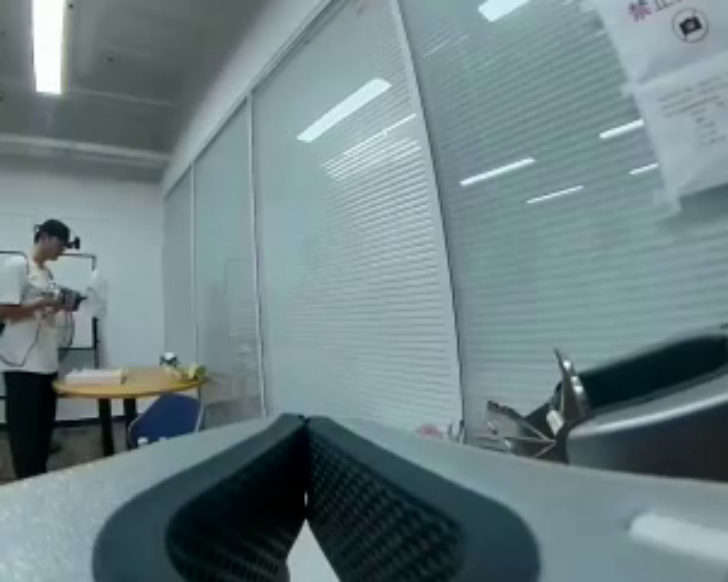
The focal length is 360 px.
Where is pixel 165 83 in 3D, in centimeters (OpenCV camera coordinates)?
(-207.9, -220.6, 314.0)

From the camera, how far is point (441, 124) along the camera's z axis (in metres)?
0.966

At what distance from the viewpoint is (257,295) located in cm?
177.5

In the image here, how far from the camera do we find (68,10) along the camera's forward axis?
191.9cm

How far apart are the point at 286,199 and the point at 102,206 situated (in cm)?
289.3

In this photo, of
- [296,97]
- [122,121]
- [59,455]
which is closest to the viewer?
[296,97]

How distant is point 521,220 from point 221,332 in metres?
1.882

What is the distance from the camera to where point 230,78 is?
2.094 meters

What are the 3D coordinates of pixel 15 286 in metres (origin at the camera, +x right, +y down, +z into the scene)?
(-1.883, 0.033, 1.479)

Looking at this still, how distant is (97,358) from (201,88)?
2.684 meters

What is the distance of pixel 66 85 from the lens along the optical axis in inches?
79.21

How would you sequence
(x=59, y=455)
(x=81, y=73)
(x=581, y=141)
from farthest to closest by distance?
(x=81, y=73)
(x=59, y=455)
(x=581, y=141)

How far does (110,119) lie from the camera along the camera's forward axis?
3.161 m

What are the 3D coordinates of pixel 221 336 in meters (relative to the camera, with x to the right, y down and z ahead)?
(-0.878, 0.302, 2.171)

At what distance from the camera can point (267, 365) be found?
1.720 metres

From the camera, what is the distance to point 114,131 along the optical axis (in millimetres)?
3234

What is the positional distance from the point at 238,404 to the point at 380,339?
123.2 centimetres

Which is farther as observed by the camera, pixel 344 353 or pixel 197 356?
pixel 197 356

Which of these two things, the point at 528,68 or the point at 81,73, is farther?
the point at 81,73

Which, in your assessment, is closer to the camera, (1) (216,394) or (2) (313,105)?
(2) (313,105)

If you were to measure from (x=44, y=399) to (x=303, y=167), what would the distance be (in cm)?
198.0

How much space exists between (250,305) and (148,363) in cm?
224.1

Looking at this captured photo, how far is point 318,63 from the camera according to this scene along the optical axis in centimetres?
138.8
